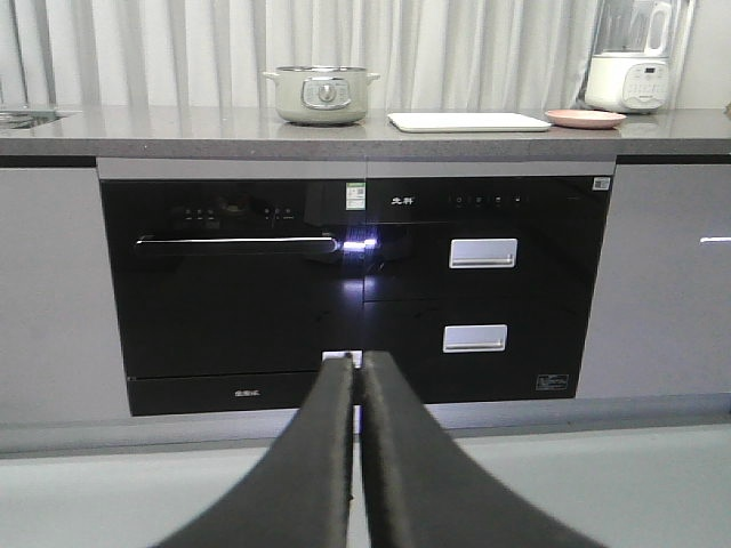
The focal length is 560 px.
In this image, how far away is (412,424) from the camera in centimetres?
8.7

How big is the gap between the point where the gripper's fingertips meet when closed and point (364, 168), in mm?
1174

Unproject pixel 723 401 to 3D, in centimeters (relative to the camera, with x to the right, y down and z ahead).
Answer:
(104.9, 42.6, 160.3)

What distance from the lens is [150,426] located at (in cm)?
145.6

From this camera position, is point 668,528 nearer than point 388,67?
Yes

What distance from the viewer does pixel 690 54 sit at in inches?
73.23

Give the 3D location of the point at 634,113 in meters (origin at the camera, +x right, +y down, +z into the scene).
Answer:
(0.859, -0.417, 1.729)

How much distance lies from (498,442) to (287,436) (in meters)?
1.580

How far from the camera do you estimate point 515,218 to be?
1.352 m

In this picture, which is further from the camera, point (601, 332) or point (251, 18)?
point (251, 18)

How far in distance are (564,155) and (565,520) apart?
82.5 centimetres

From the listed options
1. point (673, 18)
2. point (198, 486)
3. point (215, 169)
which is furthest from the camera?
point (673, 18)

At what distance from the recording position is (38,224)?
123.5 cm

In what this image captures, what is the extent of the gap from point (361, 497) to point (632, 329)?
0.817 metres

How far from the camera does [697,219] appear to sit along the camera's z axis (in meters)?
1.387

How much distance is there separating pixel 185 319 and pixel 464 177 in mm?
735

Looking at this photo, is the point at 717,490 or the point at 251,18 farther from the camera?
the point at 251,18

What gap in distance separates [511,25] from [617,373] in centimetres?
109.5

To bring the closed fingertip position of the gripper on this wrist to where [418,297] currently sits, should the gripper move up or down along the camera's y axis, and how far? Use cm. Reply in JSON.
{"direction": "down", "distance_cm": 8.7}

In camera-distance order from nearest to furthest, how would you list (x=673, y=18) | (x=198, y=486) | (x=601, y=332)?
(x=198, y=486) < (x=601, y=332) < (x=673, y=18)

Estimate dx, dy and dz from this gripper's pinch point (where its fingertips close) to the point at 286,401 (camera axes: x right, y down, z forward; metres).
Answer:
(-0.171, 0.361, 1.345)

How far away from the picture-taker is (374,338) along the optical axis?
4.692 ft

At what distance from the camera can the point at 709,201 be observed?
1.371 meters

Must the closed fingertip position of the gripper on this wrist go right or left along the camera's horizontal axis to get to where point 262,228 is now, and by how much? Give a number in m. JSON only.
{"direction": "left", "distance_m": 0.207}

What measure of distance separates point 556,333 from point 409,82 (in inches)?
35.99

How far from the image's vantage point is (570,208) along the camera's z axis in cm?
135.5

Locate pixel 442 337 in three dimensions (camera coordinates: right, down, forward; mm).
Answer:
(232, 224, 1448)
